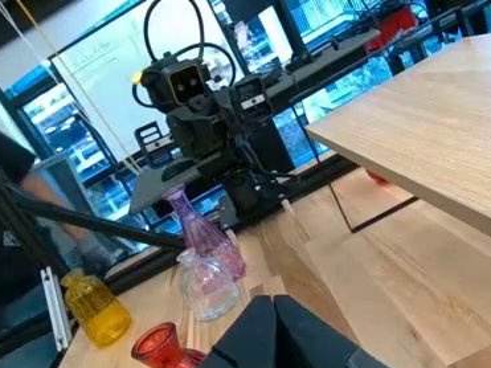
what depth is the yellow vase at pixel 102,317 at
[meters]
0.609m

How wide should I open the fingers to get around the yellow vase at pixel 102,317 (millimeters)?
58mm

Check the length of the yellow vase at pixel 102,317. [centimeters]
11.5cm

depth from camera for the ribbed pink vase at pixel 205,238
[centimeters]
55.8cm

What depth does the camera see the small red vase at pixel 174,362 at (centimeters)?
31.1cm

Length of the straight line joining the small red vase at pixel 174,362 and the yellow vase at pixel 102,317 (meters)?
0.332m

